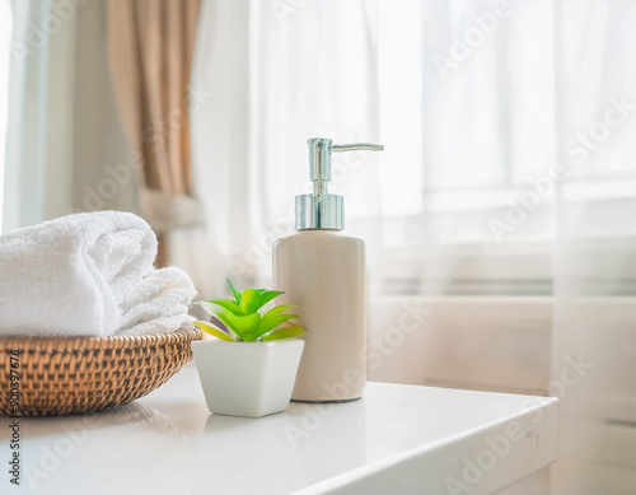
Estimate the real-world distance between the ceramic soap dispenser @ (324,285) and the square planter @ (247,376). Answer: 8.9 cm
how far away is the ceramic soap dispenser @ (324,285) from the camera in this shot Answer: 69.2 cm
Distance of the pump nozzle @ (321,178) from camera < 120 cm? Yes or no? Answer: yes
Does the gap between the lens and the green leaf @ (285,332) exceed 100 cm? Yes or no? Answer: no
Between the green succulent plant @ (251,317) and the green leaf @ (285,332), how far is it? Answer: 3.0 cm
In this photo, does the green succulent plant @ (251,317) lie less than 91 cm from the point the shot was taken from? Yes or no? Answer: yes
